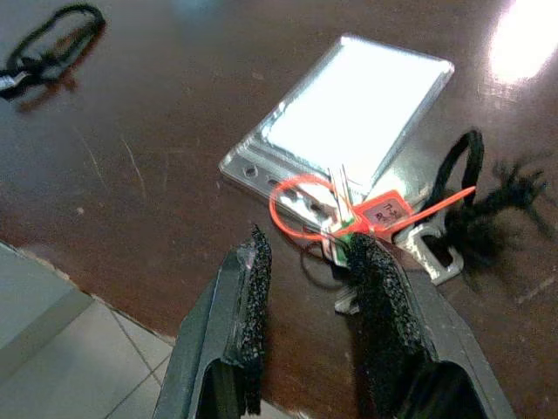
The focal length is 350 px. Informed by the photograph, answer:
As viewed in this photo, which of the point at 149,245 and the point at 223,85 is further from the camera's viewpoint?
the point at 223,85

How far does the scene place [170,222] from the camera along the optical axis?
143 millimetres

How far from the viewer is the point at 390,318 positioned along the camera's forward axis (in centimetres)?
7.7

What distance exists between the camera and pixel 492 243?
0.115m

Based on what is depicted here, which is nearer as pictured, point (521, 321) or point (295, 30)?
point (521, 321)

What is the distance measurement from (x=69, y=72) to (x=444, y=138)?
216mm

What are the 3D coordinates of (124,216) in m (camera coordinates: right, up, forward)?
(-0.066, -0.004, 0.149)

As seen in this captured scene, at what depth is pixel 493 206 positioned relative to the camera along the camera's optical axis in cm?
11.9

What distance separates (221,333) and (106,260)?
0.296ft

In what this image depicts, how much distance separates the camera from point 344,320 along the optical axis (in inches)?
4.48

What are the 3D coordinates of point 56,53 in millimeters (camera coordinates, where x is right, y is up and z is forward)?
(-145, 100, 230)

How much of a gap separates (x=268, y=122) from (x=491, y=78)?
98 millimetres

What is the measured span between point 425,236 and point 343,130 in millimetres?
58

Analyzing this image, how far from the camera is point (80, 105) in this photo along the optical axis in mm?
197

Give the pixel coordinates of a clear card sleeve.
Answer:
(349, 110)

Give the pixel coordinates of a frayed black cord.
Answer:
(488, 209)

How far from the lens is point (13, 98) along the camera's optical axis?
0.212 metres

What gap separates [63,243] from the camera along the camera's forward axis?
15.1 cm

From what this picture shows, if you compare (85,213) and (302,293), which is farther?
(85,213)
